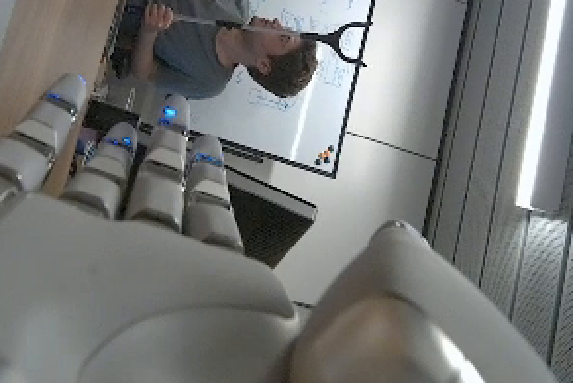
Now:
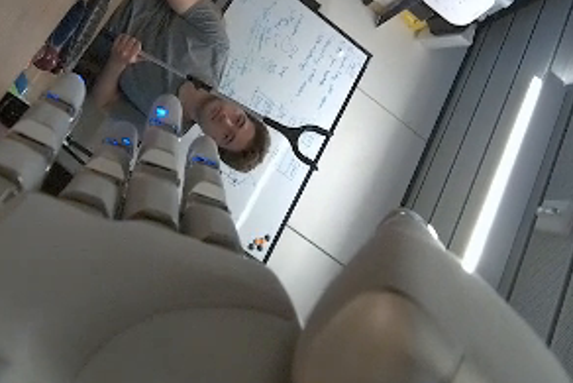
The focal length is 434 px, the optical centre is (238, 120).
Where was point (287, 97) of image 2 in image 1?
[314, 7]
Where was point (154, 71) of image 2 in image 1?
[186, 29]
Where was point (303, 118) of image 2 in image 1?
[336, 23]
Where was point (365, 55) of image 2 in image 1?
out of view
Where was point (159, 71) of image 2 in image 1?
[191, 27]
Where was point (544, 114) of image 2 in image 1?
out of view
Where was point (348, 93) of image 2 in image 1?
out of view
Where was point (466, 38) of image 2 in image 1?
out of view
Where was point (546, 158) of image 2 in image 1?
out of view
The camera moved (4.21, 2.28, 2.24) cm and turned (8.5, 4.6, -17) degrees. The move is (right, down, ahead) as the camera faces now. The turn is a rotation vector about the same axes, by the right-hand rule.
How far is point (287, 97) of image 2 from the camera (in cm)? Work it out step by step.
Same point in image 1: (314, 7)
Lens distortion: small, but non-square pixels can throw off triangulation
Estimated depth ≈ 220.2 cm
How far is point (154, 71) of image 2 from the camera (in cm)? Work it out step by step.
Same point in image 1: (186, 29)
Lens distortion: small, but non-square pixels can throw off triangulation
Estimated depth ≈ 157.4 cm
